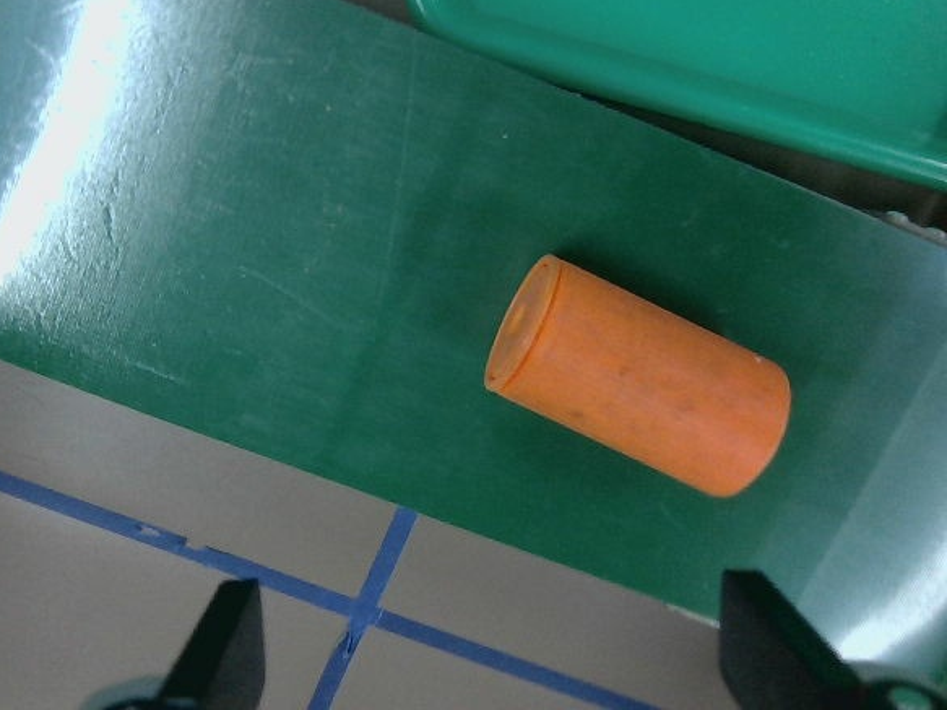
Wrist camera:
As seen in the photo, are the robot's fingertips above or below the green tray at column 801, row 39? below
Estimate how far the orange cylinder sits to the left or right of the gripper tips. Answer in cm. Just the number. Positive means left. -3.4
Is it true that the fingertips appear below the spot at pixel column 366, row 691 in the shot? no
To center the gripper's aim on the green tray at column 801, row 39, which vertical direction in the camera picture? up
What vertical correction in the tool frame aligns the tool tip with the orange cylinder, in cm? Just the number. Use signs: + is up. 4.1
